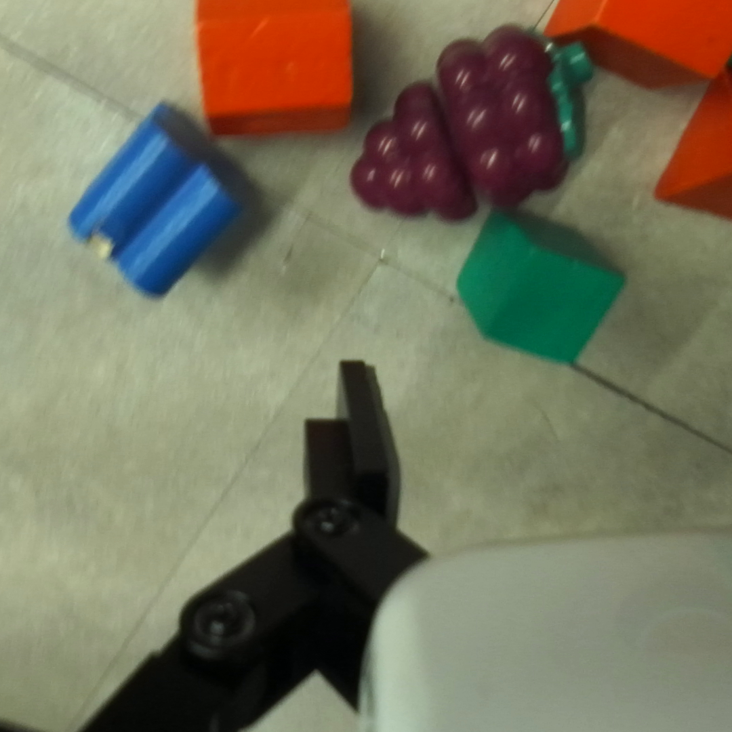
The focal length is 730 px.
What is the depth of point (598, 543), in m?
0.081
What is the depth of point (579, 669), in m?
0.067
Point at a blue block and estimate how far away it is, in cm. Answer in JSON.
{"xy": [156, 207], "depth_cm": 20.7}
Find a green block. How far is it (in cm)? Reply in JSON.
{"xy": [537, 290], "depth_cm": 21.4}
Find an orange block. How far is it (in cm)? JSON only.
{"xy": [277, 66], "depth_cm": 18.8}
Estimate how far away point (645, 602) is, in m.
0.073
